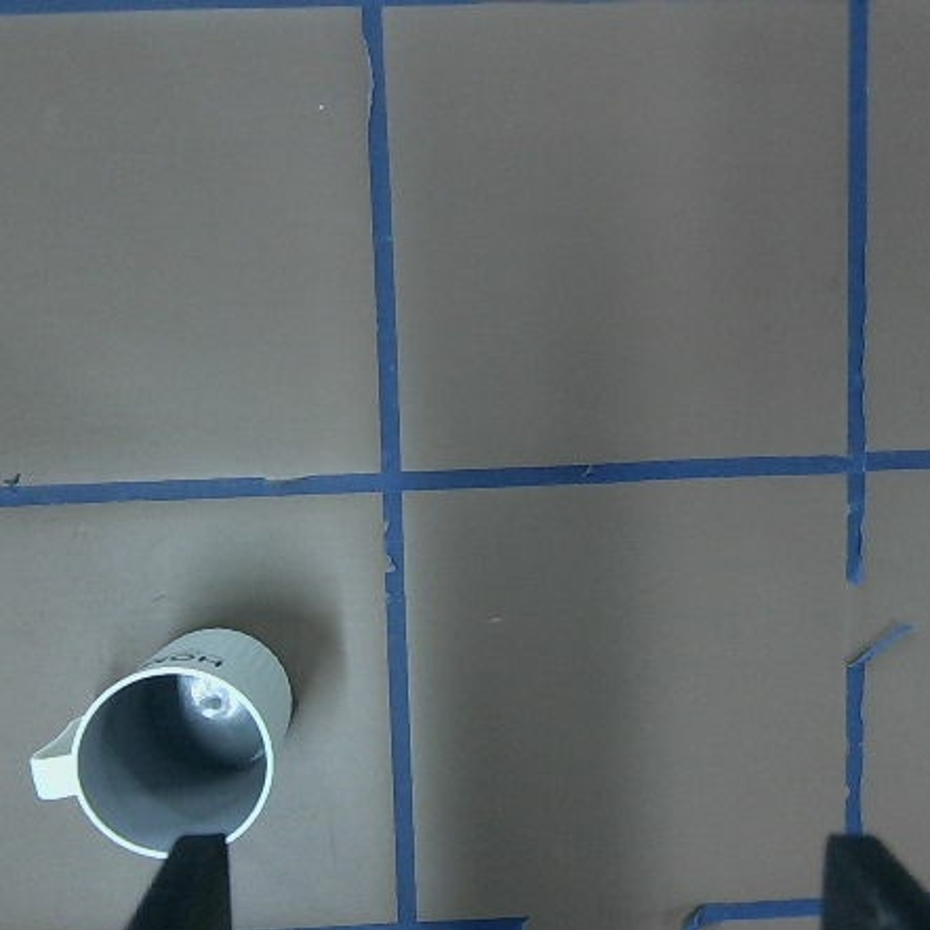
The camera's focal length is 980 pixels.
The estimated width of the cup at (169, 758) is 111 mm.
